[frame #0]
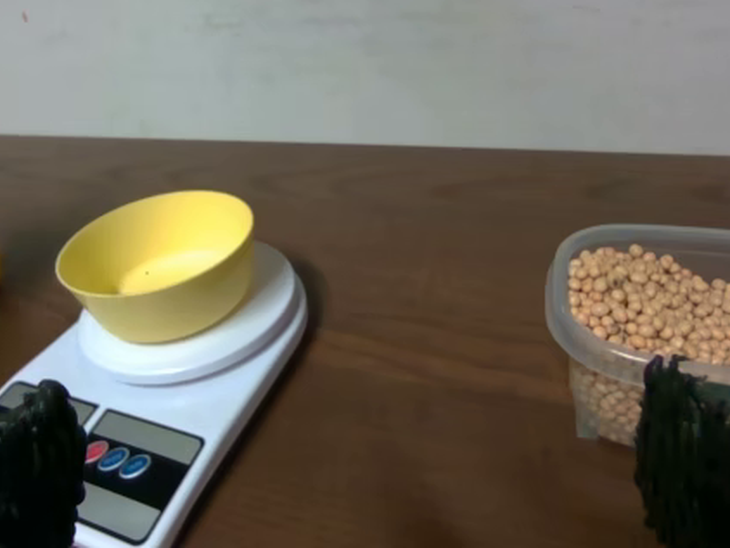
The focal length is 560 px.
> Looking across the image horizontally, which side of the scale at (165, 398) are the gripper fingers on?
right
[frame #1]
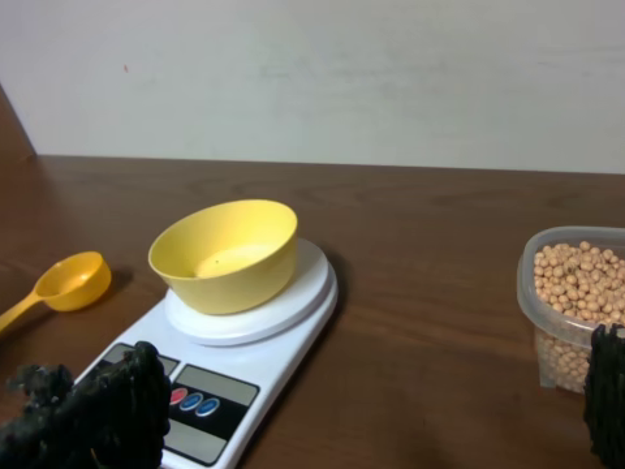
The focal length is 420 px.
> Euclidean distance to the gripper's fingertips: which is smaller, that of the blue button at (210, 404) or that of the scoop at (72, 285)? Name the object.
blue button
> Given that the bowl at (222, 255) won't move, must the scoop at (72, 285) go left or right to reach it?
right
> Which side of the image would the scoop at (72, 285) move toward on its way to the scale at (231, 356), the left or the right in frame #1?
right
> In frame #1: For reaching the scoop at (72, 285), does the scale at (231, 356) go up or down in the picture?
up
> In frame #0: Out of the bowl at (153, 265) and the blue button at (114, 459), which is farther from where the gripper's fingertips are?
bowl
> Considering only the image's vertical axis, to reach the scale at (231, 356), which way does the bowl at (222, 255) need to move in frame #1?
down
